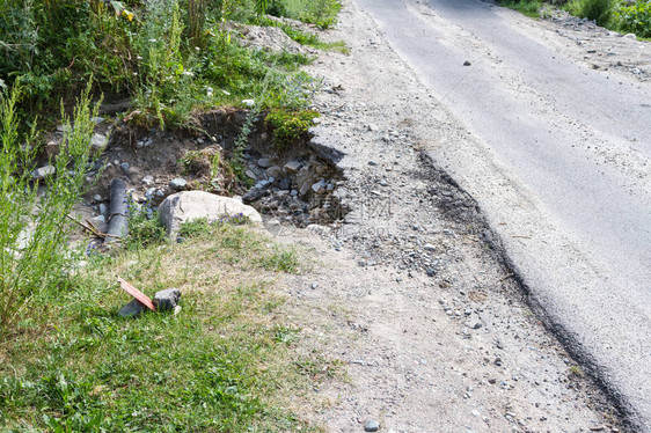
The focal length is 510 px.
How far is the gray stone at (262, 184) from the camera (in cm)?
552.0
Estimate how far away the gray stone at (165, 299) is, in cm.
309.8
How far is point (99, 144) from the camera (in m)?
5.549
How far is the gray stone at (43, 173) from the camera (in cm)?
536.7
